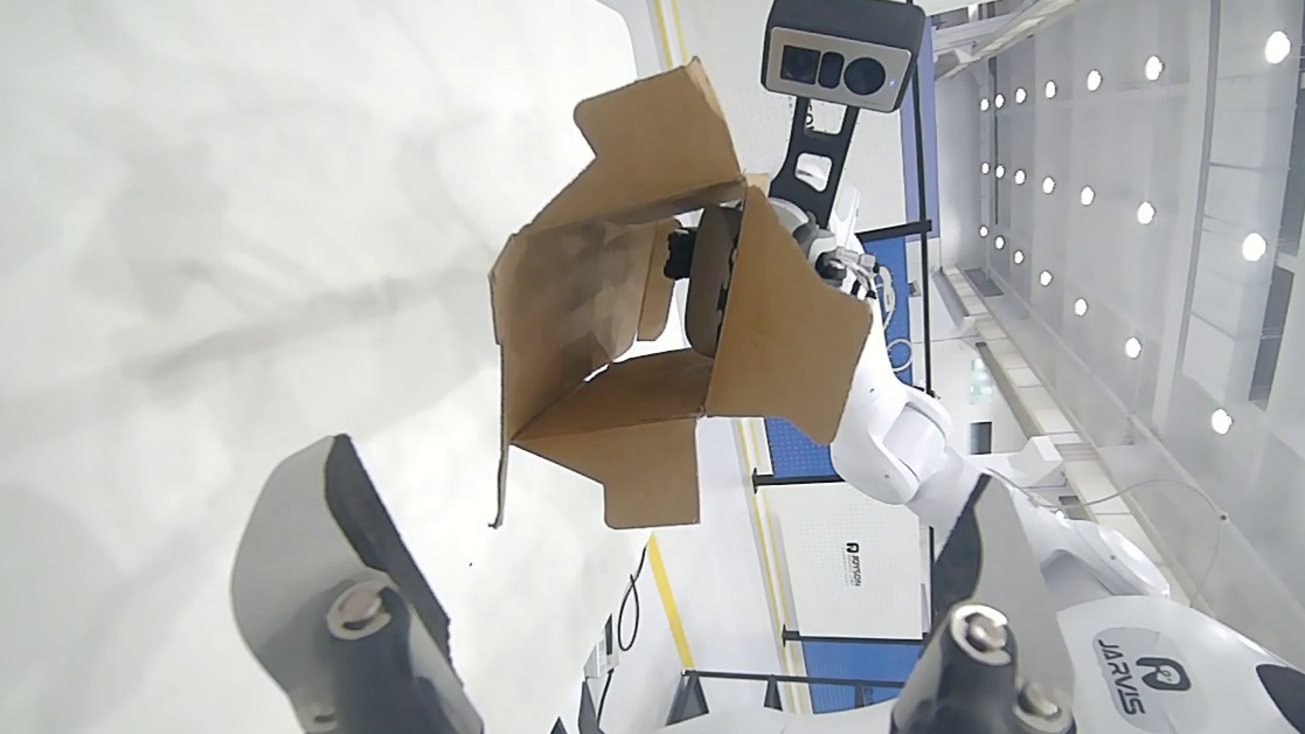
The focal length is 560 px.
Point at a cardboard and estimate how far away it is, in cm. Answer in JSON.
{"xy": [582, 286], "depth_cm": 22.8}
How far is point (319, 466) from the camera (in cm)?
9.4
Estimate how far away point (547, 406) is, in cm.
23.2
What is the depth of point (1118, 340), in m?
4.839
